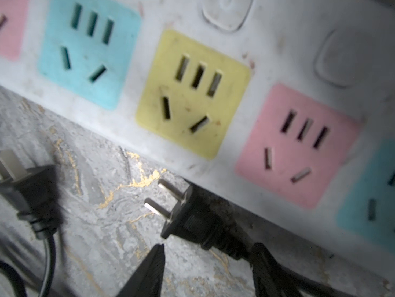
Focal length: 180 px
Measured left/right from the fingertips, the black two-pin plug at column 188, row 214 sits 1.1 centimetres left.
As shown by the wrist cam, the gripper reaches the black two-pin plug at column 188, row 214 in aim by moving up.
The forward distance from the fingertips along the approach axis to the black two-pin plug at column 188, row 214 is 0.6 centimetres.
